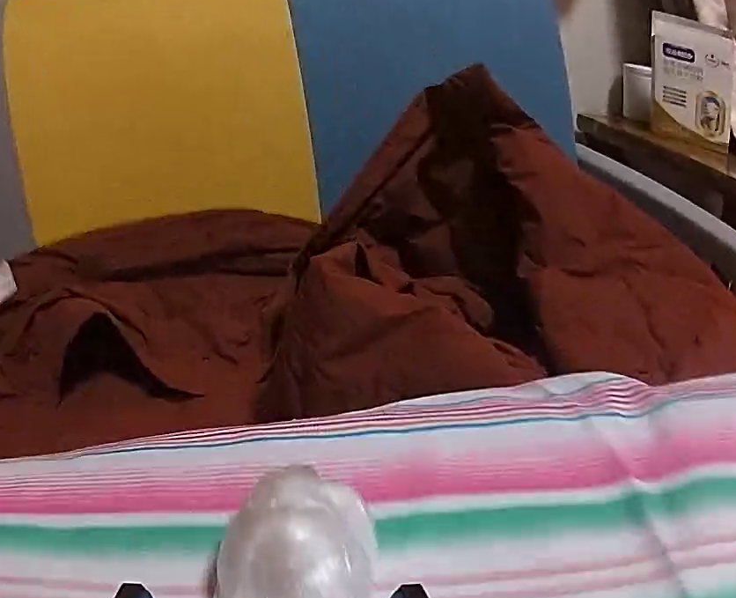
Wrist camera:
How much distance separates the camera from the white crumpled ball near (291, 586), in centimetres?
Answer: Around 11.2 cm.
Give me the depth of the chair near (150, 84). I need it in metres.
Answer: The depth is 0.609 m.
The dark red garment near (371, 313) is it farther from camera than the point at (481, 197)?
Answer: no
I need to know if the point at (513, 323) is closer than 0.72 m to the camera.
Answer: yes
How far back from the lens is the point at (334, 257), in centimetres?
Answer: I'd estimate 36.1 cm.
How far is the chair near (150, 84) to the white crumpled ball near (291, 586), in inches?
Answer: About 25.7 in.
